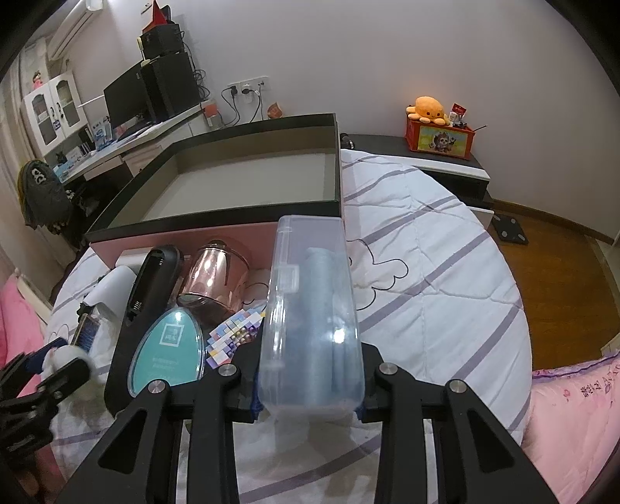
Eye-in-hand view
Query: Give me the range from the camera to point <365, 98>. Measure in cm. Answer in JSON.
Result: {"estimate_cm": 99.5}
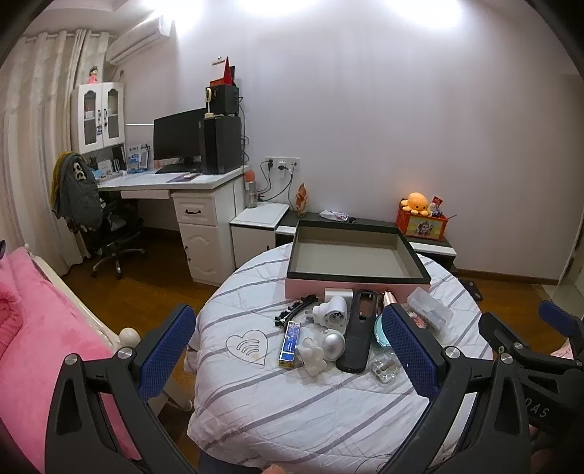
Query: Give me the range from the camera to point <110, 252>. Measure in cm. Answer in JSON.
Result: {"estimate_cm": 147.6}
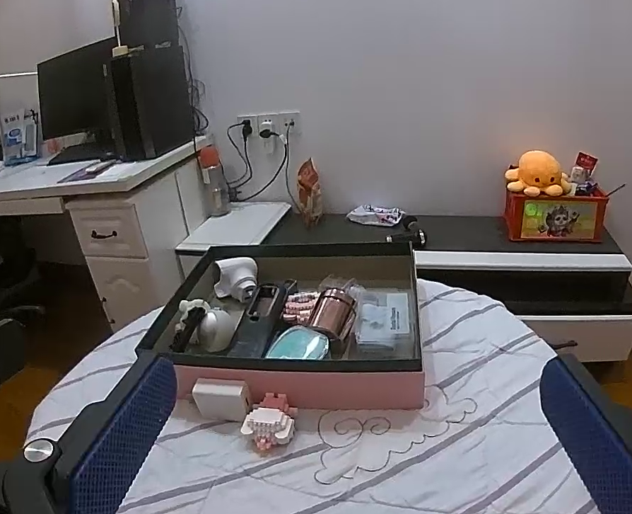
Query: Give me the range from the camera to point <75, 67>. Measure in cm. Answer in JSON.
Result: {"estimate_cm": 147.7}
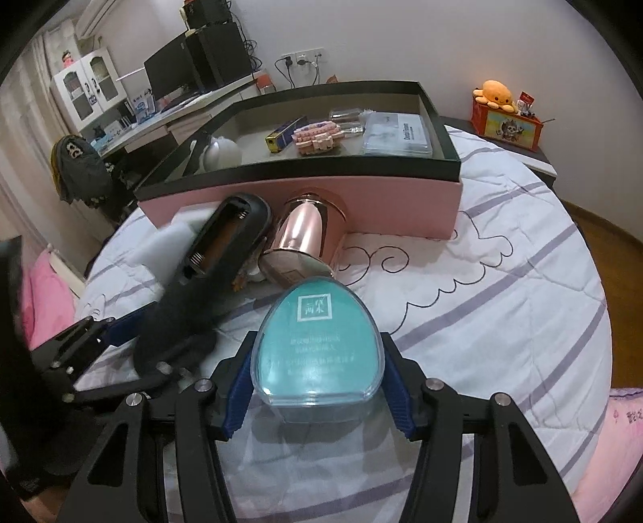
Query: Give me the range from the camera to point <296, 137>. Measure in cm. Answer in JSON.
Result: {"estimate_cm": 22.7}
